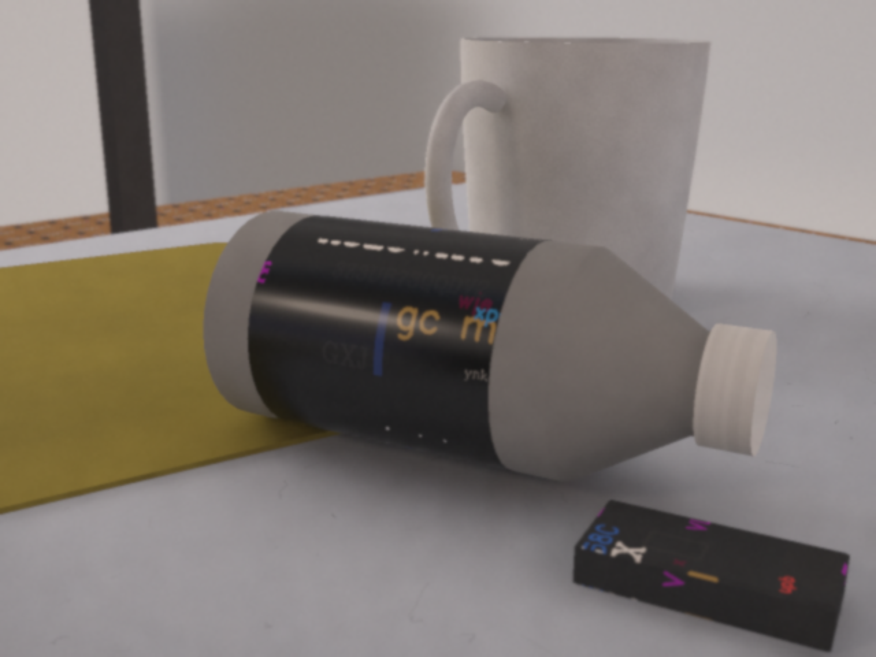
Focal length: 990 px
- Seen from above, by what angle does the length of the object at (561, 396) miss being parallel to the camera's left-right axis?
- 27 degrees
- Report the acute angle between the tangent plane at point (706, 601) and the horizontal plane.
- 90 degrees
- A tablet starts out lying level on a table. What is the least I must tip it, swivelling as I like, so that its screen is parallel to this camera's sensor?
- 72 degrees
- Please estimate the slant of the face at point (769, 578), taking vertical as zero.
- 90 degrees
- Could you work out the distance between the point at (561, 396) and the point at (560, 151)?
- 16 centimetres
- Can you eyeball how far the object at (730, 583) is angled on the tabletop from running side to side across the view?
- 27 degrees
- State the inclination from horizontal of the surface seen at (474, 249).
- 17 degrees
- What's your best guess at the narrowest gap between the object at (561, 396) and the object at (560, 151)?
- 6 centimetres
